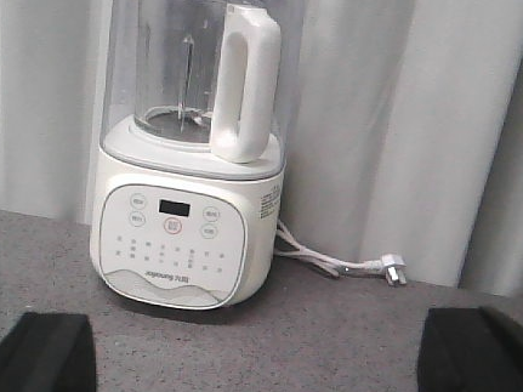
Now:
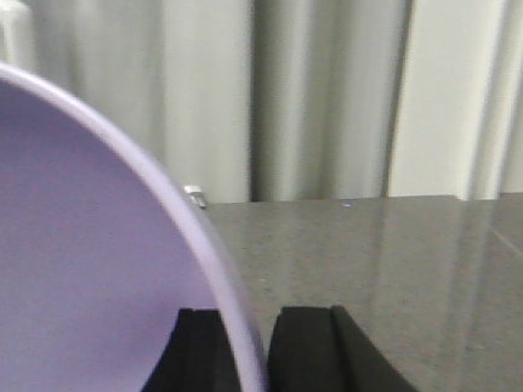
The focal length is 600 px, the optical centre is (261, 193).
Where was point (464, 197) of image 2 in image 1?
out of view
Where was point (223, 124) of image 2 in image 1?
[449, 189]
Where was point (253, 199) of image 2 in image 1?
[459, 285]
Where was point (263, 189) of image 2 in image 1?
[474, 273]
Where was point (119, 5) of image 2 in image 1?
[361, 31]
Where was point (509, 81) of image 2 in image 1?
out of view
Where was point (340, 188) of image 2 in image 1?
out of view
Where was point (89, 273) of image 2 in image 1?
out of view
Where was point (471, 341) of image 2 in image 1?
out of view
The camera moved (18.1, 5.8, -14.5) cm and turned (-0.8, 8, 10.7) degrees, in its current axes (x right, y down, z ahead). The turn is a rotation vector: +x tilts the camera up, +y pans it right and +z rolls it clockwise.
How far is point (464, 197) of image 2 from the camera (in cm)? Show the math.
In image 1: out of view, so can't triangulate
Depth by eye ≈ 99.7 cm
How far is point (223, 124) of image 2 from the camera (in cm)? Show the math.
In image 1: (449, 189)
Lens distortion: small
Without the rotation = (449, 189) rotated by (0.8, -8, -10.7) degrees = (356, 155)
Parallax in x = 356 − 223 = 133 px
Pixels from centre = 356 − 261 = 95 px
Depth = (focal length × move right − pixels from centre × move ahead) ÷ parallax = (600 × 18.1 − 95 × (-14.5)) ÷ 133 = (10860 − (-1377.5)) ÷ 133 = 12237.5 ÷ 133 = 92.0 cm
